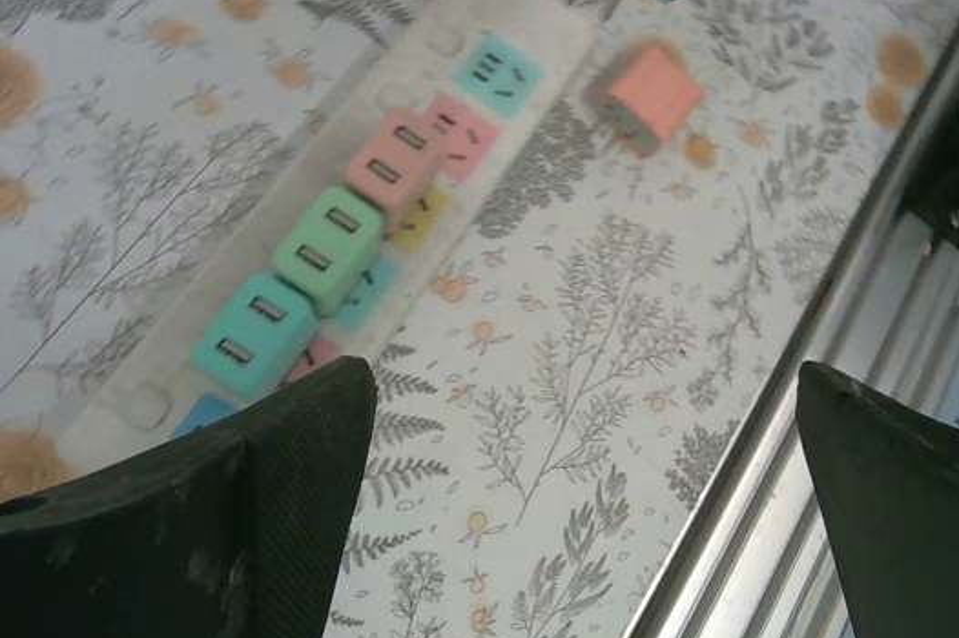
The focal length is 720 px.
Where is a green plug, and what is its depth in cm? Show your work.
Position in the image: (329, 246)
Opposite edges: (299, 289), (367, 203)
Span in pixels = √((367 - 299)² + (289 - 203)²) = 110 px
Physical span ≈ 4.1 cm
Distance from the camera = focal length · physical span / span in pixels = 720 · 4.1 / 110 = 26.8 cm
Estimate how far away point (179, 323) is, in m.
0.28
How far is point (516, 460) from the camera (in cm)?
34.1
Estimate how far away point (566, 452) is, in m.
0.35
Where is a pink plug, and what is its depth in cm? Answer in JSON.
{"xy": [392, 159], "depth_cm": 27.8}
